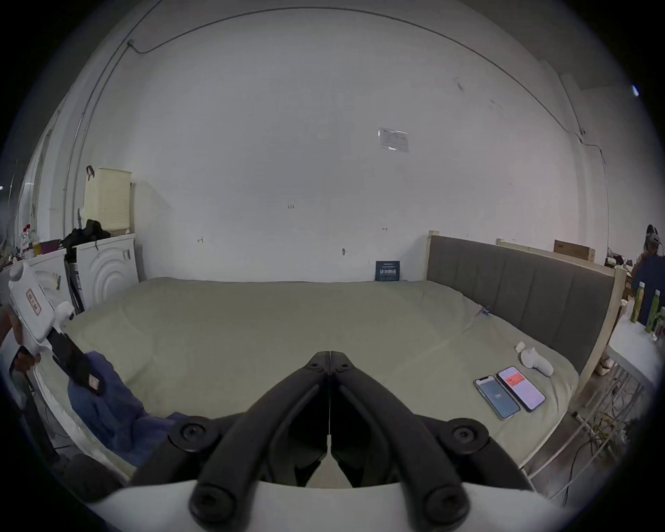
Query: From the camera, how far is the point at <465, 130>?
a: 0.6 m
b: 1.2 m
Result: b
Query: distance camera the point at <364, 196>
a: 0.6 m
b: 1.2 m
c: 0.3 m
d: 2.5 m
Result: b
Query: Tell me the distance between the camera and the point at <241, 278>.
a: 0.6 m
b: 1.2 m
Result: b
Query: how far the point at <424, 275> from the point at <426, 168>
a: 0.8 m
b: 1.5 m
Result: a
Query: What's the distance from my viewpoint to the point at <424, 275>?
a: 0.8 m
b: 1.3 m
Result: b
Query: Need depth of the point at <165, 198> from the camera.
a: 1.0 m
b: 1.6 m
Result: a
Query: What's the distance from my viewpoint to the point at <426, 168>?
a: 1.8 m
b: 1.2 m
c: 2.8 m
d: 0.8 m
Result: b
